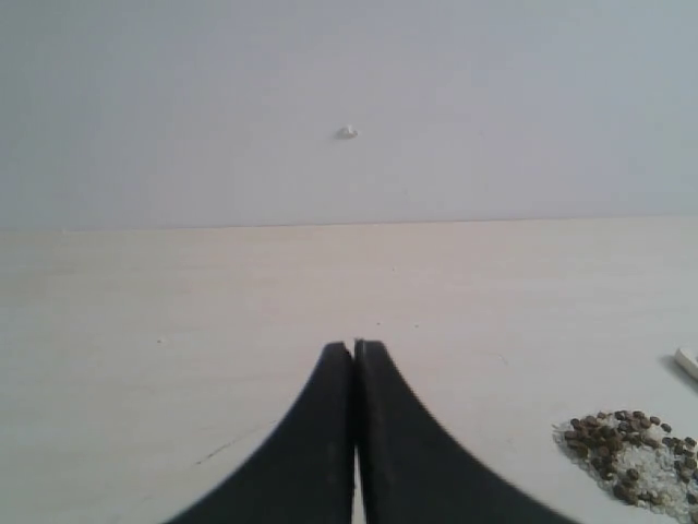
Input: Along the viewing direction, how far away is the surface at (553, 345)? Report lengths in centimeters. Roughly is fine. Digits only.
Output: 51
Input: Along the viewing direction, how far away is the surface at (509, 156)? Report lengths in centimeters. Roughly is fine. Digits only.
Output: 71
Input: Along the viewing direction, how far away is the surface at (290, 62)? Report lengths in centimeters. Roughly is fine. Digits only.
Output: 60
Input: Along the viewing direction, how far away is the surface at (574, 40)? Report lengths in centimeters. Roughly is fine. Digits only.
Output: 65
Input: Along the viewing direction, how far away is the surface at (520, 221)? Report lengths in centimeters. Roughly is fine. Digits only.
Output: 76
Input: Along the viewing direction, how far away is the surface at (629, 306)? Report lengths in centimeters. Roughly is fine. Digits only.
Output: 58
